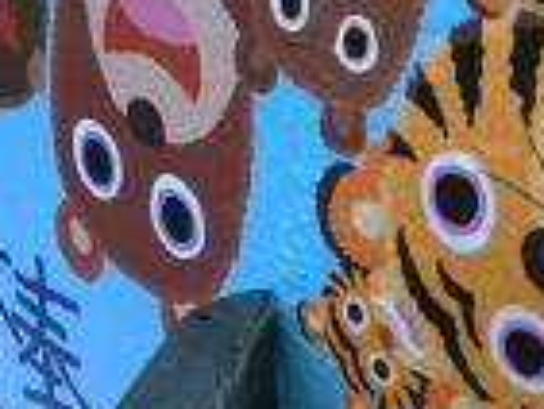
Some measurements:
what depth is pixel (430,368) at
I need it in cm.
From where the picture was taken, pixel (430,368) is about 8.2 cm away.
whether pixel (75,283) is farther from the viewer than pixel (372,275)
Yes
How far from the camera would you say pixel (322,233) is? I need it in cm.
Seen from the camera, pixel (322,233) lies at a depth of 8.9 cm.
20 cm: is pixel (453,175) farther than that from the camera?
No
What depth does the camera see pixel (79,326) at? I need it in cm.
From where the picture was taken, pixel (79,326) is about 14.3 cm away.
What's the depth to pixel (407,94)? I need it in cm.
The distance from the camera to pixel (407,94) is 7.8 cm.
